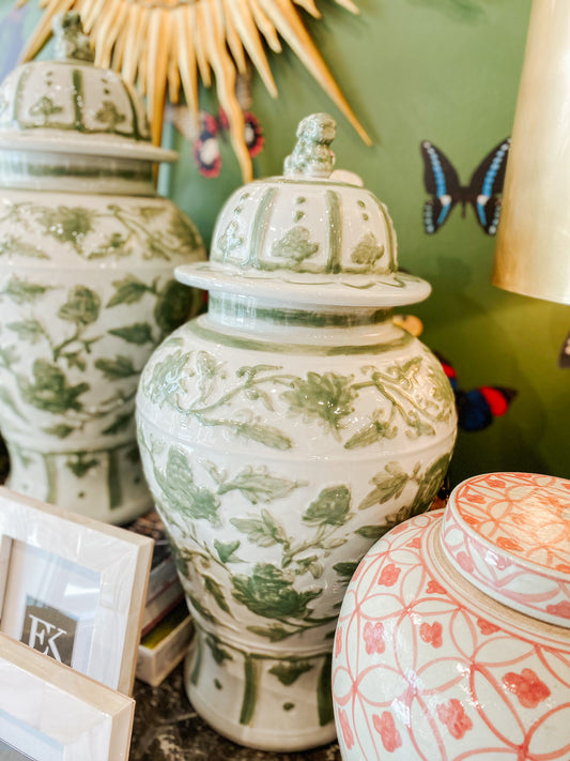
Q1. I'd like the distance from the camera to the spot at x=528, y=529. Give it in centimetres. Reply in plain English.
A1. The depth of the spot at x=528, y=529 is 39.9cm.

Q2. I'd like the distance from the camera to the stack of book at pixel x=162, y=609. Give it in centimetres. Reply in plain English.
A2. The depth of the stack of book at pixel x=162, y=609 is 61.9cm.

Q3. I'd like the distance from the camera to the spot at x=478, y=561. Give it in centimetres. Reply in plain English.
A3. The depth of the spot at x=478, y=561 is 38.8cm.

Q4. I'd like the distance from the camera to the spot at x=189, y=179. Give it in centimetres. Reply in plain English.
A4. The depth of the spot at x=189, y=179 is 75.6cm.

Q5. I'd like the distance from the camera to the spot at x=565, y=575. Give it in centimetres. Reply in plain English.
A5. The depth of the spot at x=565, y=575 is 37.0cm.

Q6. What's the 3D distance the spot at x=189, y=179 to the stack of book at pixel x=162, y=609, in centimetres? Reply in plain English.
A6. The estimated distance from the stack of book at pixel x=162, y=609 to the spot at x=189, y=179 is 39.5cm.

